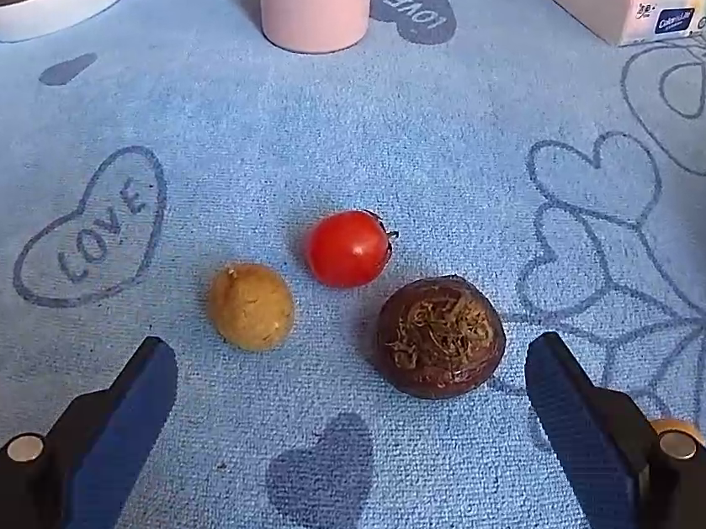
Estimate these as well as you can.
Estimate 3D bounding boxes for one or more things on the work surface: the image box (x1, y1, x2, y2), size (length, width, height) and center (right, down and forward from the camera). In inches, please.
1. dark brown mushroom: [375, 276, 506, 399]; [1.4, 1.3, 0.8]; [1.0, 1.0, 6.1] in
2. small brown potato: [207, 263, 295, 352]; [1.0, 0.9, 0.8]; [-1.2, 0.6, 6.2] in
3. red cherry tomato: [305, 210, 395, 288]; [1.1, 0.8, 0.8]; [0.0, -0.1, 6.8] in

